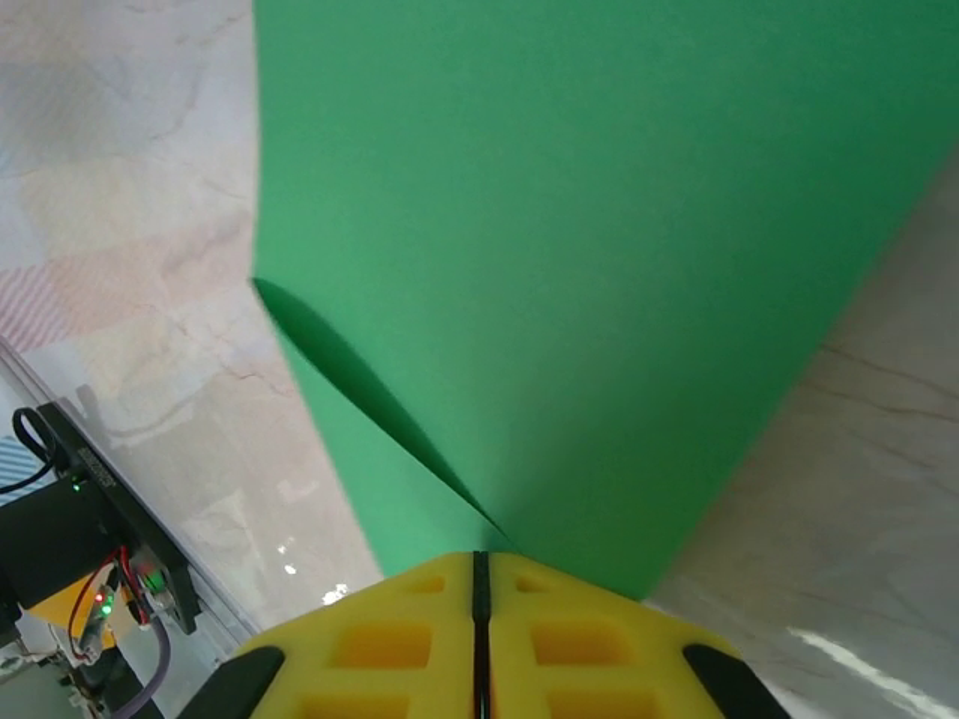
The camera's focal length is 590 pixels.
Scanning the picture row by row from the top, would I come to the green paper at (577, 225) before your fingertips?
yes
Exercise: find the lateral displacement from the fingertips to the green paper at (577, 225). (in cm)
right by 1.2
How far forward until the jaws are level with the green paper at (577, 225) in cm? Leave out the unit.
0.6
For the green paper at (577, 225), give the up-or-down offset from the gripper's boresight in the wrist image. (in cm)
up by 5.5
